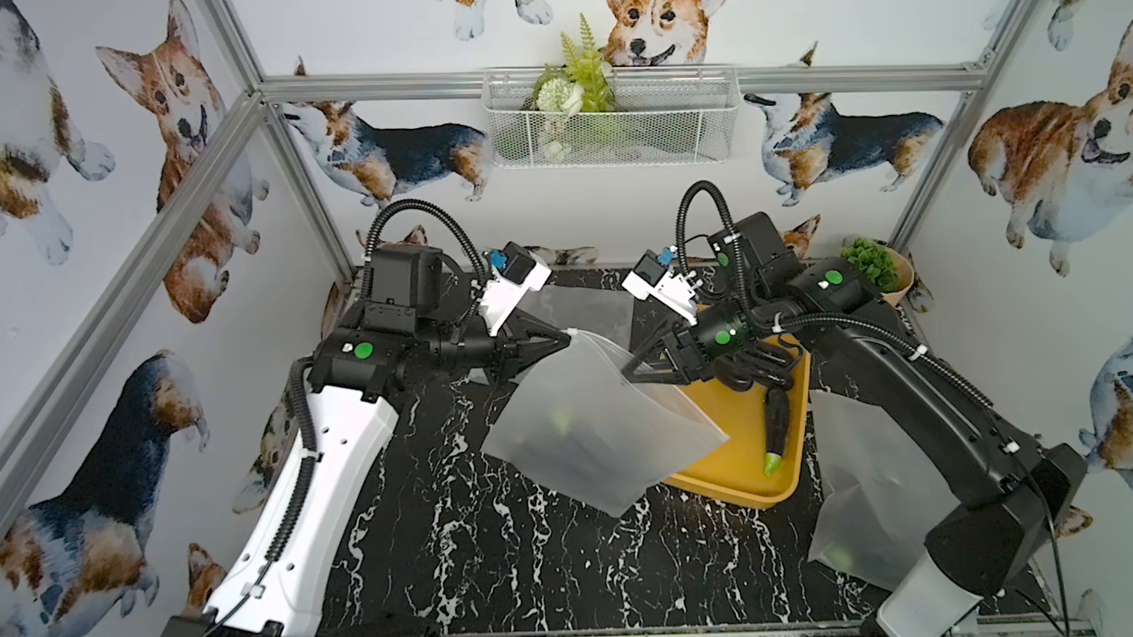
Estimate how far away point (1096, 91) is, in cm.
77.6
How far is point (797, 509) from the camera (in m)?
0.898
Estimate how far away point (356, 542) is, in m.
0.872
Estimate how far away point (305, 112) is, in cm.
99.2
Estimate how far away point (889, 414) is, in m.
0.508
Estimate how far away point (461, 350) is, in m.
0.582
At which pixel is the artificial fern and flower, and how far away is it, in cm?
(583, 83), 83.3 cm
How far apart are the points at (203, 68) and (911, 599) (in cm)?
114.4
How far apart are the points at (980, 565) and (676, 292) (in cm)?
36.2
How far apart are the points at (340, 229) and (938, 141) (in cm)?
118.8
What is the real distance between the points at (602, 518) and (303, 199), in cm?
80.2
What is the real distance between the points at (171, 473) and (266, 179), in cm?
50.9
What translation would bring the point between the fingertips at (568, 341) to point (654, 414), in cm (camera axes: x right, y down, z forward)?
9.9, 8.4, -1.2
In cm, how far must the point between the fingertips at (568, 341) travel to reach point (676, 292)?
13.8
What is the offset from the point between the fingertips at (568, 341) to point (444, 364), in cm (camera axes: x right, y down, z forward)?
-12.1, 2.1, -8.4
